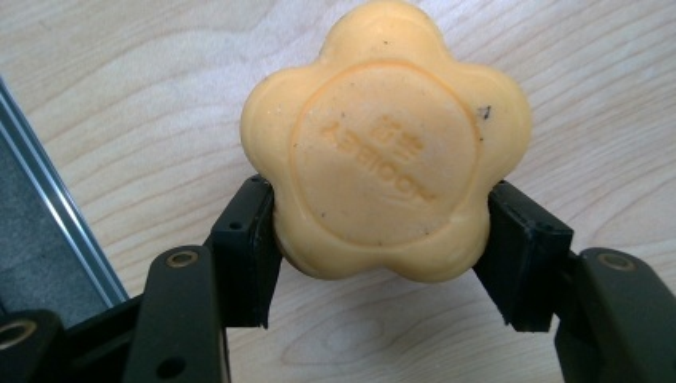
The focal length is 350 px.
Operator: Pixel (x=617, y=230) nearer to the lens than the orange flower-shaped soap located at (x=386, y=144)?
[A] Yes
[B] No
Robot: B
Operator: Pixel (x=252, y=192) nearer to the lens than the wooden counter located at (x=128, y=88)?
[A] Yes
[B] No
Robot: A
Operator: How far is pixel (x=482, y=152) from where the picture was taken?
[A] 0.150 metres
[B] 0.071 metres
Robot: B
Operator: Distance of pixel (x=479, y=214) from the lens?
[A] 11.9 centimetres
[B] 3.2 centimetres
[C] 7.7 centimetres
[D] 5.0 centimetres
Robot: C
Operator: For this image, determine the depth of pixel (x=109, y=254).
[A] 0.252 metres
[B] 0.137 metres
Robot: B
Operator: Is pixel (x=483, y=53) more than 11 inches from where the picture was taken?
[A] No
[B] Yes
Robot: A
